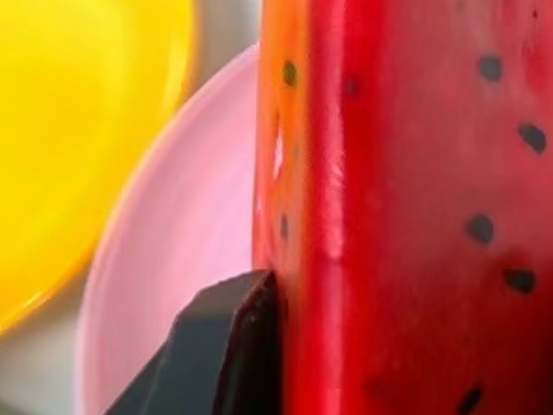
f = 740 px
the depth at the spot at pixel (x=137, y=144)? roughly 242 mm
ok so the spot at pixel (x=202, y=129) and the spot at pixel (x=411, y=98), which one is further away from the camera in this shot the spot at pixel (x=202, y=129)
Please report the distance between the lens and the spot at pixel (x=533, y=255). roughly 83 mm
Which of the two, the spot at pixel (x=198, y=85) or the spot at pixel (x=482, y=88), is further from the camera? the spot at pixel (x=198, y=85)
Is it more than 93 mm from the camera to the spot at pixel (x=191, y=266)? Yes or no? yes
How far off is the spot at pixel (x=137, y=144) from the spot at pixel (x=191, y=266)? roughly 50 mm
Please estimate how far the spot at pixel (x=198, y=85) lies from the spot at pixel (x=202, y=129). roughly 28 mm
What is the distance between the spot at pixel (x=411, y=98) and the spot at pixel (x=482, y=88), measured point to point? roughly 10 mm
